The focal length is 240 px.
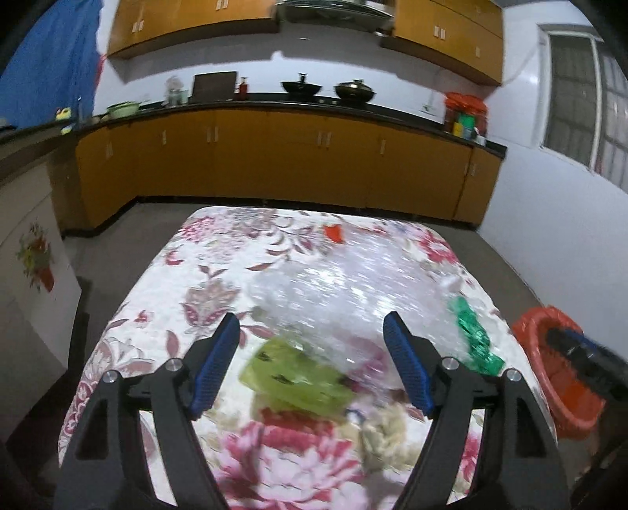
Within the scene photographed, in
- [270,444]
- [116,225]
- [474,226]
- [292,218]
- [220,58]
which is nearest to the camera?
[270,444]

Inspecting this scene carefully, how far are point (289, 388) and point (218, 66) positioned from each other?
2379 mm

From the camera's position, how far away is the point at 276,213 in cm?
48.5

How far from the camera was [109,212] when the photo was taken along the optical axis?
50.25 inches

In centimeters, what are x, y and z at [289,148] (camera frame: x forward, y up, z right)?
(150.6, 72.2, -15.6)

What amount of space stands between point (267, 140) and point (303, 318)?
1549 millimetres

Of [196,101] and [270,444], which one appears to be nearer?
[270,444]

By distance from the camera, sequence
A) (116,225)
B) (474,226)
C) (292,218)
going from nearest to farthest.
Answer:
(292,218) → (116,225) → (474,226)

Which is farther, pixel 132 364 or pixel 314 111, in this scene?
pixel 314 111

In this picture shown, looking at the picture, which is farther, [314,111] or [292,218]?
[314,111]

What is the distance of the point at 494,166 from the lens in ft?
5.006

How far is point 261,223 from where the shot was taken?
443mm

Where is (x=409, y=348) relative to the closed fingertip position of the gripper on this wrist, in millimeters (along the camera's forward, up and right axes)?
(-48, -1, 38)

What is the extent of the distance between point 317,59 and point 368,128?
0.897m

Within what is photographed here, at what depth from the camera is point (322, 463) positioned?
0.138m

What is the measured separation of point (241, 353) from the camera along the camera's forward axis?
0.223 m

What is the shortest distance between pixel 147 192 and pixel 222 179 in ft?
2.305

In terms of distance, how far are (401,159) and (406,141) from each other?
0.460ft

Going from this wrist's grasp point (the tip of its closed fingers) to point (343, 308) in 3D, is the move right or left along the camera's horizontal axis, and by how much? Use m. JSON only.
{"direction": "right", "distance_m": 0.024}

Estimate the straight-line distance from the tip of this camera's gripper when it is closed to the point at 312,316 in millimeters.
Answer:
57

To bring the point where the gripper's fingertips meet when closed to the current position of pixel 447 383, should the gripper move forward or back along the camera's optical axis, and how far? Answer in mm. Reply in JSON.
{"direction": "back", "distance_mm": 69}

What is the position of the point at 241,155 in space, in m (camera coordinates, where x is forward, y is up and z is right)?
(1.512, 0.691, -0.487)

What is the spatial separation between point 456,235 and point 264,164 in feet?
5.312

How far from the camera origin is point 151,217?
57.93 inches

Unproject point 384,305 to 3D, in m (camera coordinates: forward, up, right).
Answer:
(0.184, -0.039, 0.058)

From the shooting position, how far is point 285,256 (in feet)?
1.223

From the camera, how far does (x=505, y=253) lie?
152.9 centimetres
